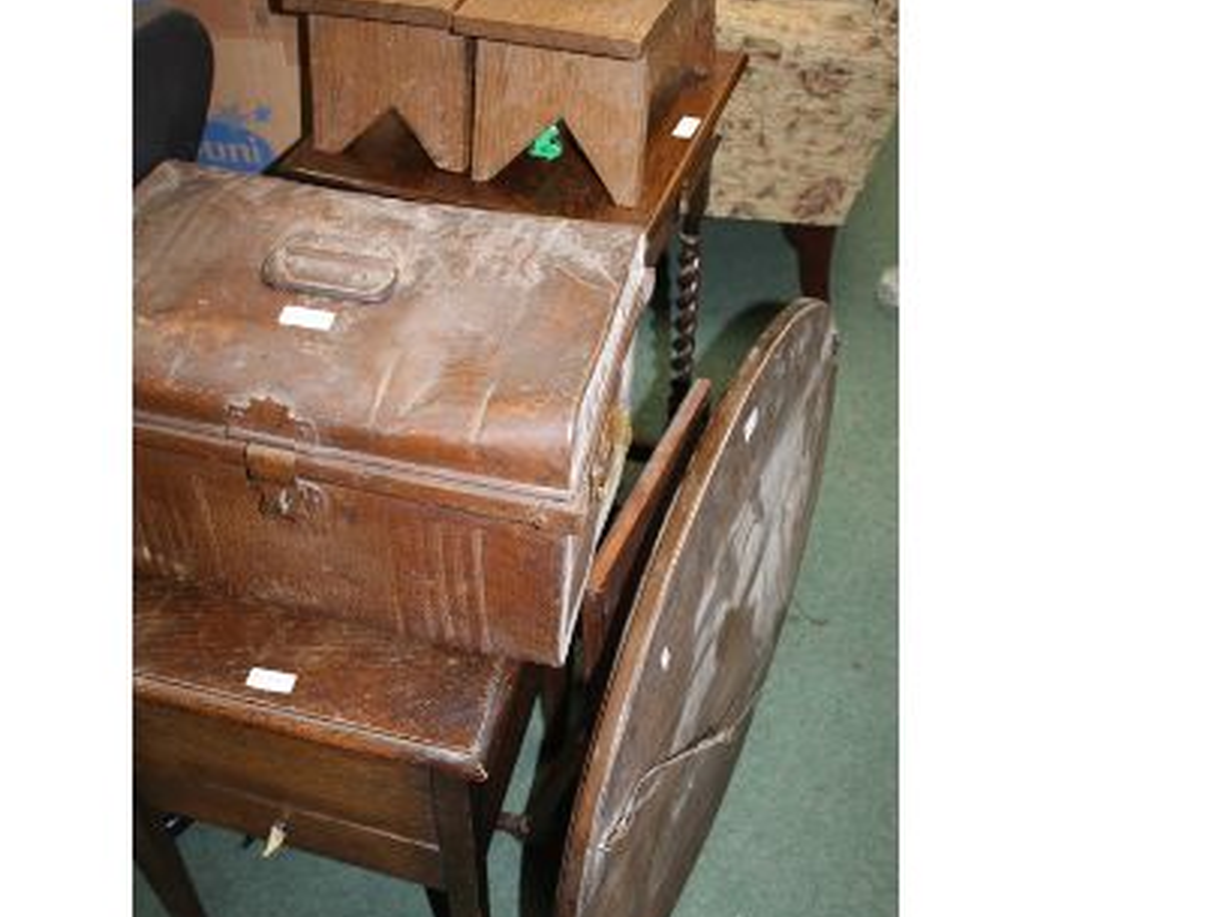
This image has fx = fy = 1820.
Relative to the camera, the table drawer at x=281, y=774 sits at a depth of 1.68 meters.
